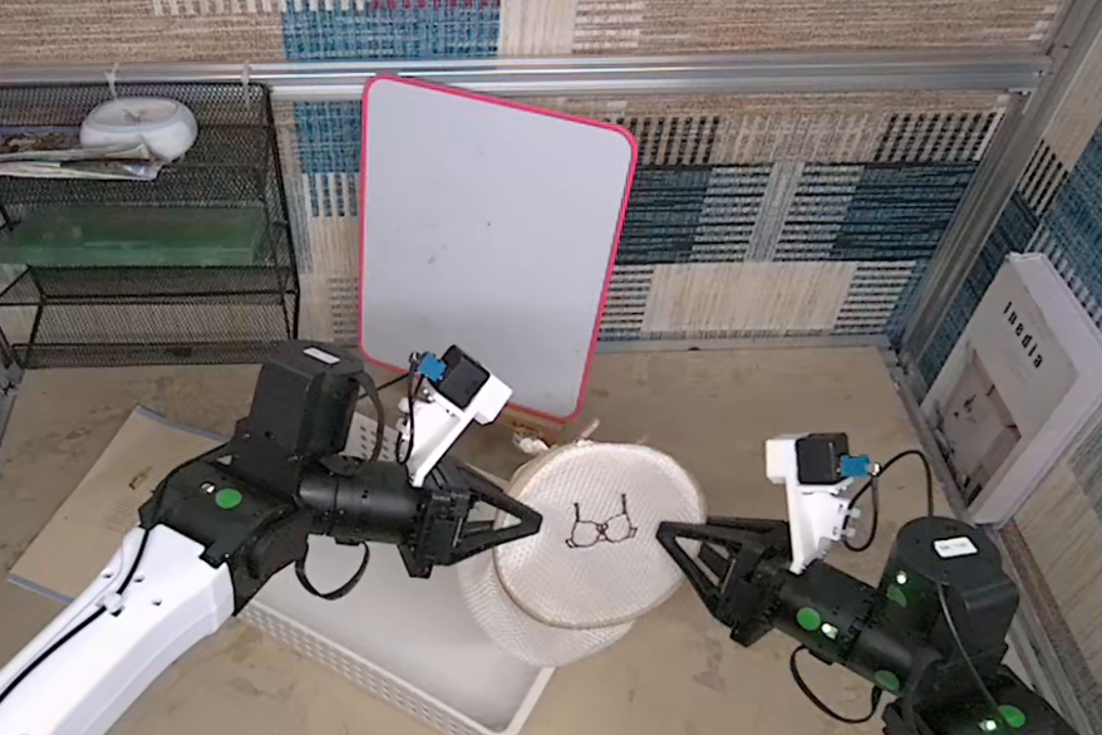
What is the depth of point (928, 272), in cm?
118.2
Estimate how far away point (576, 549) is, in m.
0.709
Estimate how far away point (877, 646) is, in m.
0.610
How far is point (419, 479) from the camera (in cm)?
64.1
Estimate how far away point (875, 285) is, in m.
1.212
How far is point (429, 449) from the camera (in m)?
0.639
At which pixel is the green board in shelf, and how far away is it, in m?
(37, 236), 1.005 m
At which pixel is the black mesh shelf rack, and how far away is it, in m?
(107, 233), 0.998 m
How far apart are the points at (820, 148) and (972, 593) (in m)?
0.677
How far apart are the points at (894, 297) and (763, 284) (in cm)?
17.3
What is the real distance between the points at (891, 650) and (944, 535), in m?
0.086
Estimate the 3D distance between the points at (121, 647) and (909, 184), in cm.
101.8
